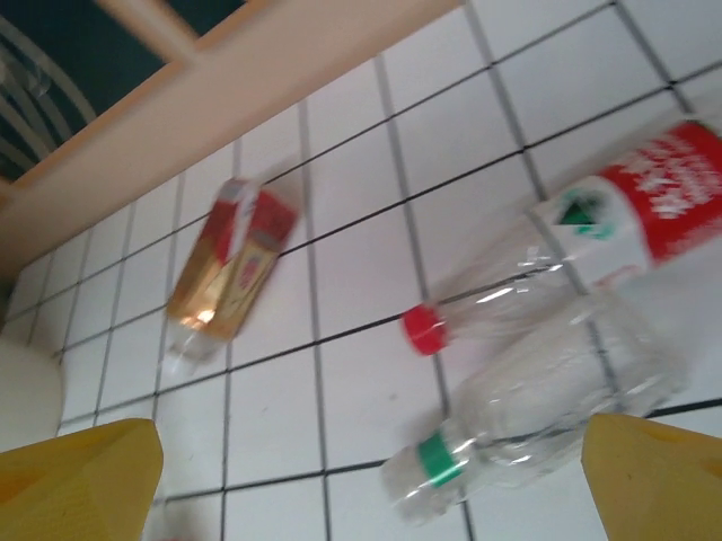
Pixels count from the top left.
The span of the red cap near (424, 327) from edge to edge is 2.4 centimetres.
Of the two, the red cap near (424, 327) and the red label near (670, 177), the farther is the red cap.
